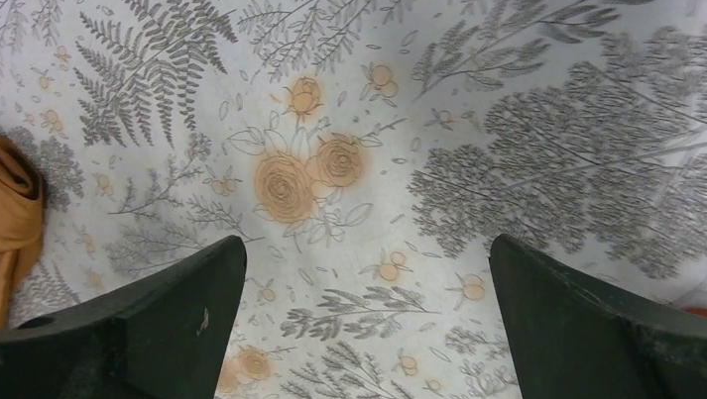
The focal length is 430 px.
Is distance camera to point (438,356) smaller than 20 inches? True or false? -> True.
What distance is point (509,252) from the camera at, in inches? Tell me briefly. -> It's 5.1 inches away.
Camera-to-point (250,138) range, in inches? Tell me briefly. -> The camera is 9.9 inches from point (250,138).
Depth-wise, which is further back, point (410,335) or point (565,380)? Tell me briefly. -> Point (410,335) is the farther one.
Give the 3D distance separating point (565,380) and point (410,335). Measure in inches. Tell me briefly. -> roughly 6.4 inches
